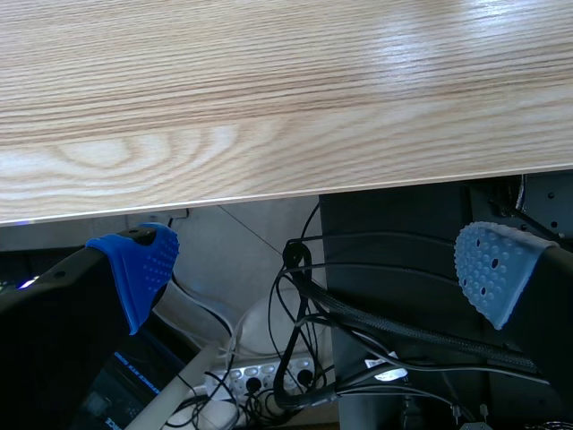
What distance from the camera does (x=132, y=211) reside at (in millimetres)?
167

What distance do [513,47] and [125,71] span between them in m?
0.178

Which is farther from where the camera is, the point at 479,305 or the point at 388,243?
the point at 388,243

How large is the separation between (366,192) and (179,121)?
0.872ft

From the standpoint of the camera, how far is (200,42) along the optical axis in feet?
0.540

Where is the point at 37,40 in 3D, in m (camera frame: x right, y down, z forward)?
(-0.124, -0.089, 0.171)

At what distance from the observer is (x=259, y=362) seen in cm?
92.4

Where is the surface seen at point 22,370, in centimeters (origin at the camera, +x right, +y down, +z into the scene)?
(-4.6, 2.6, 6.0)

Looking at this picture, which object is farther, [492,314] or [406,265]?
[406,265]

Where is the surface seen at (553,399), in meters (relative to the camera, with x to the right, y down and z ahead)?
(0.279, 0.188, 0.368)

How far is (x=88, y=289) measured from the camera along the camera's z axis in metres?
0.076

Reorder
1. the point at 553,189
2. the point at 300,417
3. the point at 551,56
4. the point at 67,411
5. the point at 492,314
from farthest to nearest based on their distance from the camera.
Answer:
the point at 300,417, the point at 553,189, the point at 551,56, the point at 492,314, the point at 67,411

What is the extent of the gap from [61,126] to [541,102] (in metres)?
0.221

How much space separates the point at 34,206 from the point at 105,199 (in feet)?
0.120

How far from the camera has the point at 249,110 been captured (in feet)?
0.532

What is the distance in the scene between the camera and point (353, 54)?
0.159 meters

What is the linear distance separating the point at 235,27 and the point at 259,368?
2.928ft

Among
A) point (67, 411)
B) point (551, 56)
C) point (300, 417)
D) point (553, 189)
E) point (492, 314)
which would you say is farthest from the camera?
point (300, 417)

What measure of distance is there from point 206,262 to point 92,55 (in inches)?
31.65

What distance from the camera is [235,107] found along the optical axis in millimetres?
163

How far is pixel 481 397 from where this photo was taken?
1.226 ft

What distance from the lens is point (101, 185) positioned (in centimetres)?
16.7

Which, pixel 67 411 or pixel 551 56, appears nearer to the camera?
pixel 67 411
